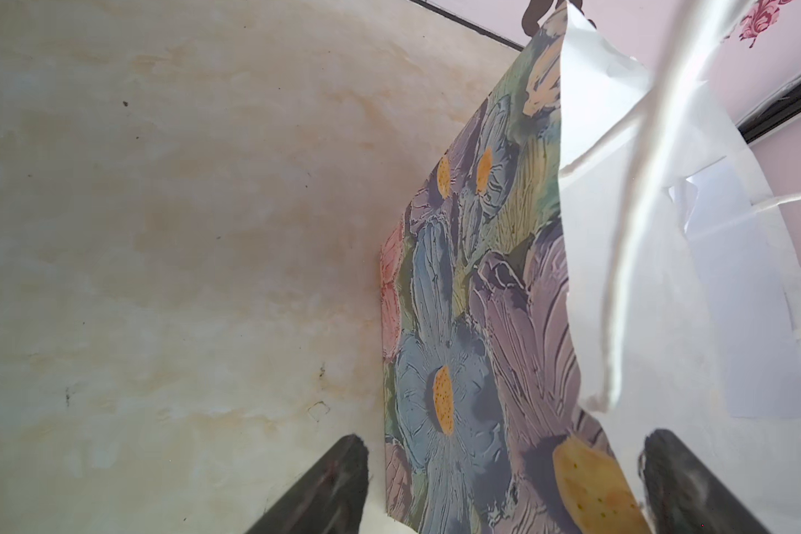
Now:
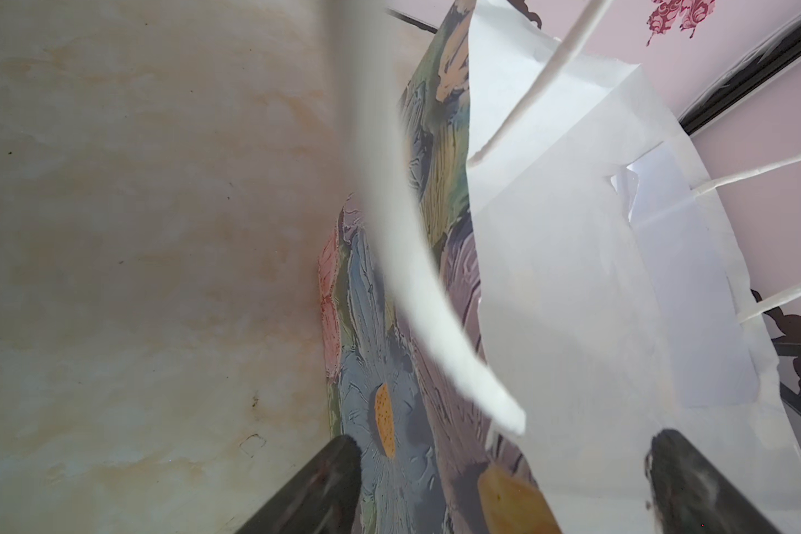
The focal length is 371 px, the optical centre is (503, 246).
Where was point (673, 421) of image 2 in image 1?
[722, 429]
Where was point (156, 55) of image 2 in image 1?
[251, 55]
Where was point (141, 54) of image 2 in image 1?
[240, 54]
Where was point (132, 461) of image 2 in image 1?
[222, 412]
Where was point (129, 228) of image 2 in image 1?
[225, 208]
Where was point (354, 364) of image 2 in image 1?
[413, 347]
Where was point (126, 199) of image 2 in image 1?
[224, 182]
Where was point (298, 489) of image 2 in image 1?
on the gripper
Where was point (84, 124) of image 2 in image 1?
[193, 115]
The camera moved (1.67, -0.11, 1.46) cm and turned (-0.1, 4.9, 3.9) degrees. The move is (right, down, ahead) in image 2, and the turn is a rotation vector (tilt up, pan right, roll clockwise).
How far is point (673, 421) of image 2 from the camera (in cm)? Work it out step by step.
In image 1: (722, 429)
Lens distortion: small, but non-square pixels can throw off triangulation
Estimated depth ≈ 18.9 cm
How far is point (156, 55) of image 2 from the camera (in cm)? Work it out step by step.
In image 1: (251, 55)
Lens distortion: small, but non-square pixels can throw off triangulation
Estimated depth ≈ 32.2 cm
